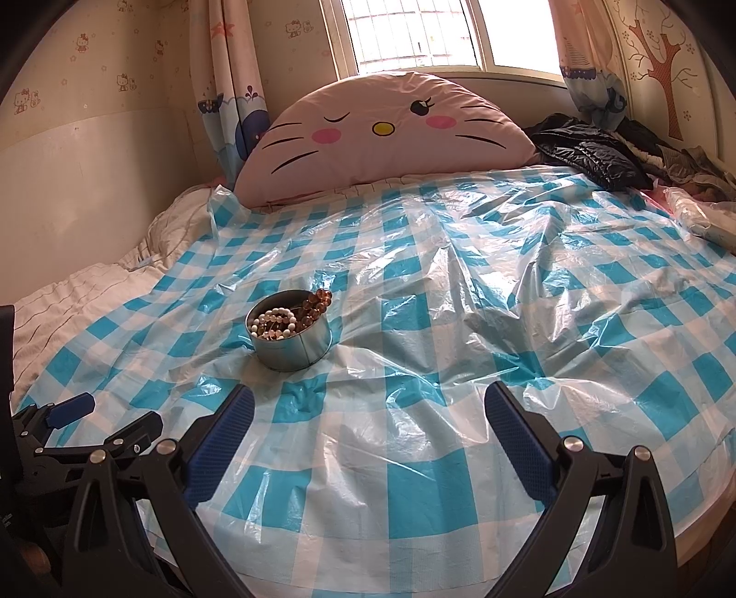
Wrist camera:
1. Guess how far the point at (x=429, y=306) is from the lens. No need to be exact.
approx. 324 mm
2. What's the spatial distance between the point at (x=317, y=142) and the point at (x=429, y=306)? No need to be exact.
approx. 795 mm
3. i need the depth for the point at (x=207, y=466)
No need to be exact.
approx. 65 mm
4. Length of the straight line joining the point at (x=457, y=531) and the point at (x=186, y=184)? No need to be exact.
approx. 1439 mm
